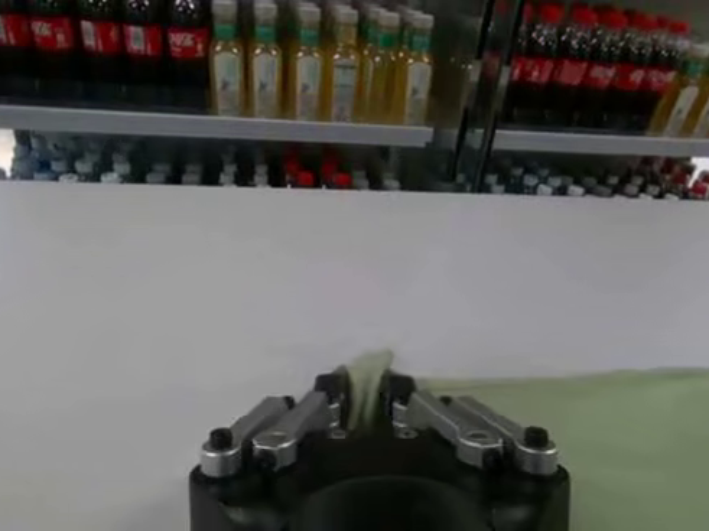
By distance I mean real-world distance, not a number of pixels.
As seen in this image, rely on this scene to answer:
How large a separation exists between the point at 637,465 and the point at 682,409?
0.056m

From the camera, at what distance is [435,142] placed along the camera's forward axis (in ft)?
3.181

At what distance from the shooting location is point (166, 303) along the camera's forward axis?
0.277 metres

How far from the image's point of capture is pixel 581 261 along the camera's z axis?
38.5cm

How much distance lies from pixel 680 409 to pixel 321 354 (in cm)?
19.1

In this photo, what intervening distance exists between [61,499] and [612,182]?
136.7cm

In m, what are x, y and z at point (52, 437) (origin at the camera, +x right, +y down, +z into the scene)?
(-0.127, 0.072, 0.192)

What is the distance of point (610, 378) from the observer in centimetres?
26.8

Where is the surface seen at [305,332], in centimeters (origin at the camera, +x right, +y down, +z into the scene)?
(-2.8, 3.8, 27.1)

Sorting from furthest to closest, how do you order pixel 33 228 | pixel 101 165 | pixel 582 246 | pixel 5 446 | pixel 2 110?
1. pixel 101 165
2. pixel 2 110
3. pixel 582 246
4. pixel 33 228
5. pixel 5 446

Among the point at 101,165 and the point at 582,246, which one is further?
the point at 101,165

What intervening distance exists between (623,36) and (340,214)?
92.1 cm

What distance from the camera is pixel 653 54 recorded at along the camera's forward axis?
3.351 ft

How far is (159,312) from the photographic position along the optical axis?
0.269m

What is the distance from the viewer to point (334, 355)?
258 mm

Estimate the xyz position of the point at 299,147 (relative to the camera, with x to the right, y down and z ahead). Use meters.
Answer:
(-0.126, -0.267, 1.084)

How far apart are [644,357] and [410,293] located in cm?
14.5

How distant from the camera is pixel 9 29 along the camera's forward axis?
74.4 cm

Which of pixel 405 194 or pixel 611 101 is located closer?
pixel 405 194

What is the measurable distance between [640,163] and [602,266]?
1.162 meters

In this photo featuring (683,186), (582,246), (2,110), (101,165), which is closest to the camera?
(582,246)

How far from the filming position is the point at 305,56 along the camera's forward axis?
0.864 m

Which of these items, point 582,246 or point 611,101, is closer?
point 582,246
